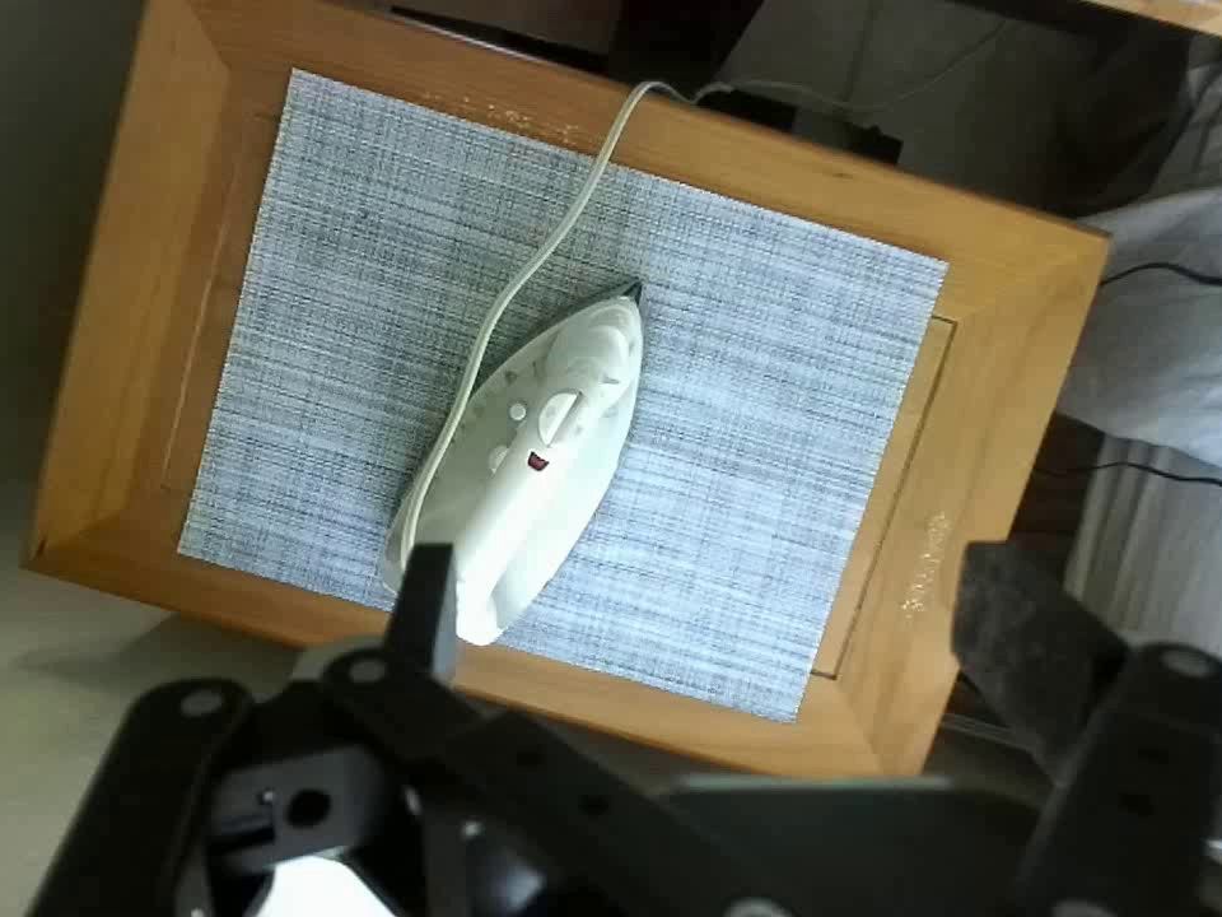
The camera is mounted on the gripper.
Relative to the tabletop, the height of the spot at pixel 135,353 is 0.0 cm.
